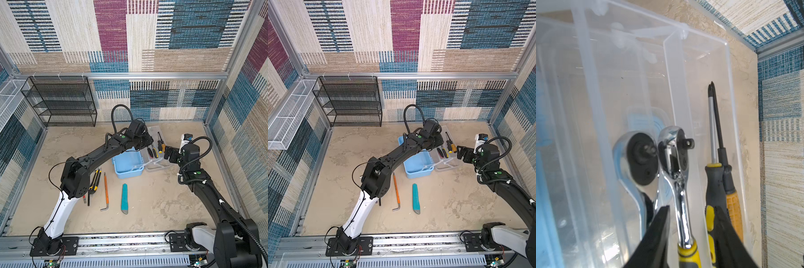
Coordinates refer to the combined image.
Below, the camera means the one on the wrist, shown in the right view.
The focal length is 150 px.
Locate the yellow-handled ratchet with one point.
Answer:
(679, 176)

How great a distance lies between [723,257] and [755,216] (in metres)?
0.438

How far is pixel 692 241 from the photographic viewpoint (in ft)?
0.369

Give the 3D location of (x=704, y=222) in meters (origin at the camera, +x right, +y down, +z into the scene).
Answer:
(0.031, 0.073, 0.131)

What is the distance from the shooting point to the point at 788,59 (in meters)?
0.409

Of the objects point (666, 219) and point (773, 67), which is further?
point (773, 67)

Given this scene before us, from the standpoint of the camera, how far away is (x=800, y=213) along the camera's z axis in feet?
1.282

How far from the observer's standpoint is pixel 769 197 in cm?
46.2

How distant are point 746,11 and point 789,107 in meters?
0.282

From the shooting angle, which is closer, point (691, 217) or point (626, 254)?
point (691, 217)

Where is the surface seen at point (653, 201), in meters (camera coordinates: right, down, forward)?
(-0.010, 0.040, 0.099)

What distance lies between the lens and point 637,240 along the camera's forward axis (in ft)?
0.709

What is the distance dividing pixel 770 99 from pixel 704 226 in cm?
48.6

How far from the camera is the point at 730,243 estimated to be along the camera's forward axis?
0.062 meters

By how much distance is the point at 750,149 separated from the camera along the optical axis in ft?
1.299

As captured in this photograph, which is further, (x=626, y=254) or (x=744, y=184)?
(x=744, y=184)

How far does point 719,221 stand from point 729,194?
72 millimetres

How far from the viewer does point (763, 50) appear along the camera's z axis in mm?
445
